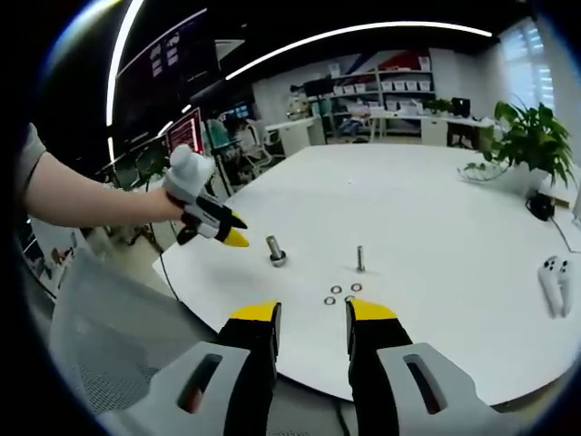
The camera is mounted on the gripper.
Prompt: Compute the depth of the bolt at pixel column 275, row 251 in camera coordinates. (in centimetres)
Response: about 37.7 cm

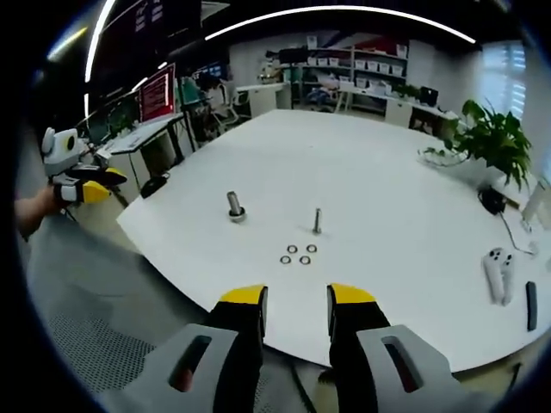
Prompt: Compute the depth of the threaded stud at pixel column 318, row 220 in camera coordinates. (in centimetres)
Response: about 31.8 cm

